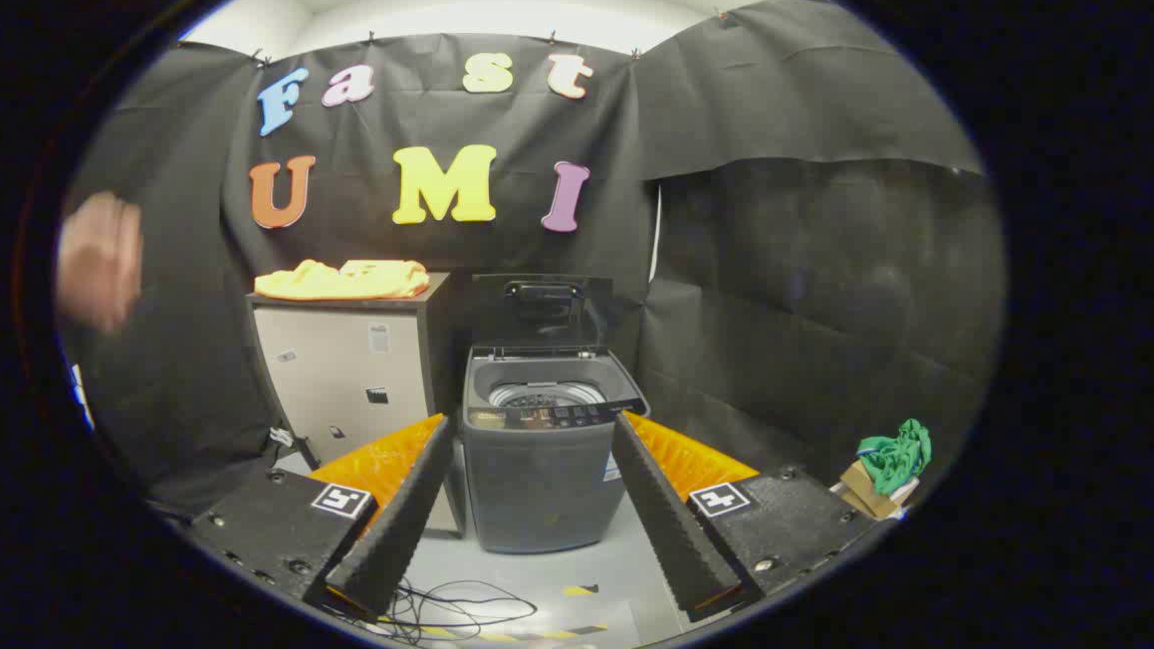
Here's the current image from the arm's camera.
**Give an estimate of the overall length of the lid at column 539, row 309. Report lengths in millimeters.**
I'd guess 344 millimeters.

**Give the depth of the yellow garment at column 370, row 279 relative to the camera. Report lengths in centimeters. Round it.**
55 centimeters.

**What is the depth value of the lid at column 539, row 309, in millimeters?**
Approximately 798 millimeters.

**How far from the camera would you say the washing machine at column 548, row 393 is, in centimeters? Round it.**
Estimated at 77 centimeters.

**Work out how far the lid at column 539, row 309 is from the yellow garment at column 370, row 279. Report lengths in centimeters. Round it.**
I'd say 41 centimeters.

